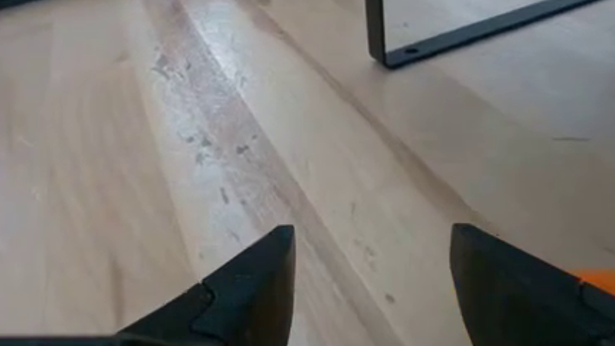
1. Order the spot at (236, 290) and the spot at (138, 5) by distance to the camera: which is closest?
Of the spot at (236, 290) and the spot at (138, 5), the camera is closer to the spot at (236, 290).
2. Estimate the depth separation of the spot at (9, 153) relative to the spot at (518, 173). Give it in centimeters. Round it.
The range offset of the spot at (9, 153) beyond the spot at (518, 173) is 6 centimetres.
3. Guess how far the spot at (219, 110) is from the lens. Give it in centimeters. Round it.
From the viewpoint of this photo, the spot at (219, 110) is 23 centimetres away.
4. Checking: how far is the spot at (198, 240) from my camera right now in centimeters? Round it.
The z-distance from the camera to the spot at (198, 240) is 17 centimetres.
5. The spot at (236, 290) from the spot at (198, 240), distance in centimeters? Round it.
The direct distance between the spot at (236, 290) and the spot at (198, 240) works out to 10 centimetres.
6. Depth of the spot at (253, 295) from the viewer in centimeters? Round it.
The spot at (253, 295) lies at roughly 7 centimetres from the camera.
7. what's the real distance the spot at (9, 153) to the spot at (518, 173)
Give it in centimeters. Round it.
The direct distance between the spot at (9, 153) and the spot at (518, 173) works out to 23 centimetres.
